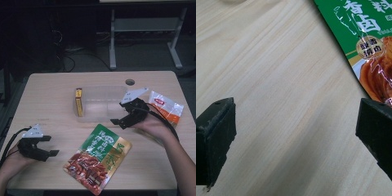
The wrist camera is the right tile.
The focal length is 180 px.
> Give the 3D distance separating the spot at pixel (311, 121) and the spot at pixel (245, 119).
about 2.0 in
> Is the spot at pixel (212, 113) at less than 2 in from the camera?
nope
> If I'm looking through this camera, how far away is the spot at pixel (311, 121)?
about 5.5 in
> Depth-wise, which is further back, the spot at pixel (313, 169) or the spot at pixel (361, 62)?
the spot at pixel (361, 62)
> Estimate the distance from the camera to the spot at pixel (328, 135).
about 5.4 in
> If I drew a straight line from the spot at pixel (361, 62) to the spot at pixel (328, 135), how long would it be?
about 3.0 in
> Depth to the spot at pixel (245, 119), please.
about 5.1 in
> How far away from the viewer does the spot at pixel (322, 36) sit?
about 7.2 in
